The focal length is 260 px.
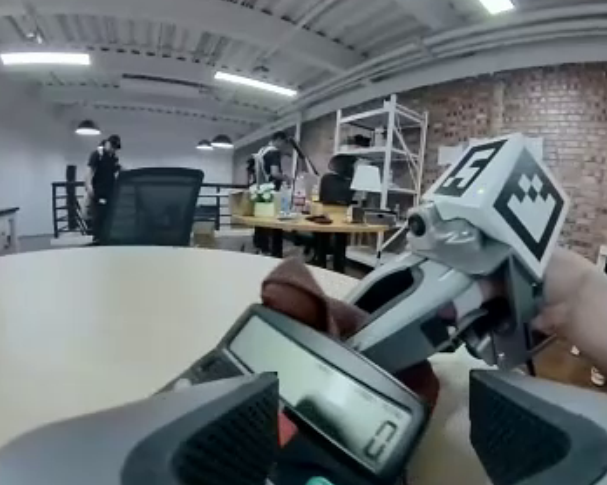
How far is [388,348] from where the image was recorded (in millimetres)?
129

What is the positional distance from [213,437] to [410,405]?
7.2 cm

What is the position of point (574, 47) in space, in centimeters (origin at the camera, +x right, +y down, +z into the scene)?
(229.4, -186.0, 122.3)

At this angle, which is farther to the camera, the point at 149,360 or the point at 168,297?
the point at 168,297

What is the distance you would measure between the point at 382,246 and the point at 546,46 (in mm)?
2750

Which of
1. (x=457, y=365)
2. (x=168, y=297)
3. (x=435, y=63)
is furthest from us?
(x=435, y=63)

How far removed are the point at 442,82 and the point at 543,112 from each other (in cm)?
127.3

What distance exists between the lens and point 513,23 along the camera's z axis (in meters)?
1.448

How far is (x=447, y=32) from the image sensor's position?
1.961 meters

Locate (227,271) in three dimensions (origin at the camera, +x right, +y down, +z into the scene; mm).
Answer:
(-146, 54, 512)

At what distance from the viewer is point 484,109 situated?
2138mm

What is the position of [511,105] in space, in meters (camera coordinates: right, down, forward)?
(1.964, -1.408, 1.877)

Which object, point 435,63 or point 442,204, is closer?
point 442,204

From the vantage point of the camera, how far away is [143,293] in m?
0.381

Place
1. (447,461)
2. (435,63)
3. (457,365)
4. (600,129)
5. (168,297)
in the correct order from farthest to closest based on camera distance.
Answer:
(435,63)
(600,129)
(168,297)
(457,365)
(447,461)

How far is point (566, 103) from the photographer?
1.423 m

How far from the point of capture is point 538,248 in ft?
0.369

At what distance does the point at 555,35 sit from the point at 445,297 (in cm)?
296.4

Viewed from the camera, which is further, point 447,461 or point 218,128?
point 218,128

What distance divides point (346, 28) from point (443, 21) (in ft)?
4.202

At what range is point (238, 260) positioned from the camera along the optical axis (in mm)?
585

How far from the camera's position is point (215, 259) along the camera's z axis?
585 millimetres

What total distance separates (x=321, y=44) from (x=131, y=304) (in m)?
3.900
